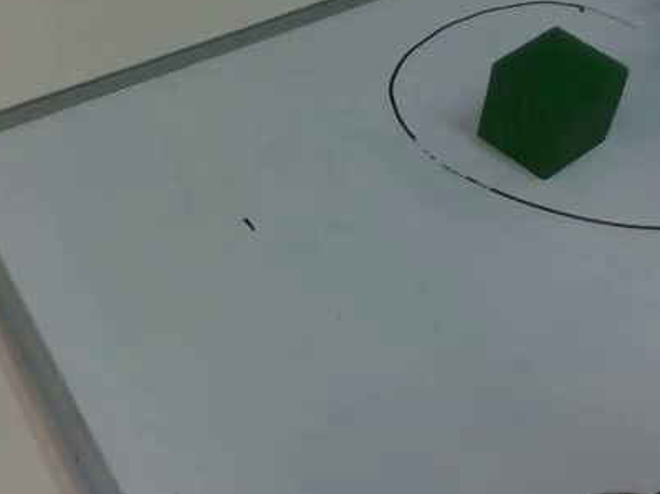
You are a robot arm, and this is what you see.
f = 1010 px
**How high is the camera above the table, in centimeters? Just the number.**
37.7

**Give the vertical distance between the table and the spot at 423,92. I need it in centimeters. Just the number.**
0.0

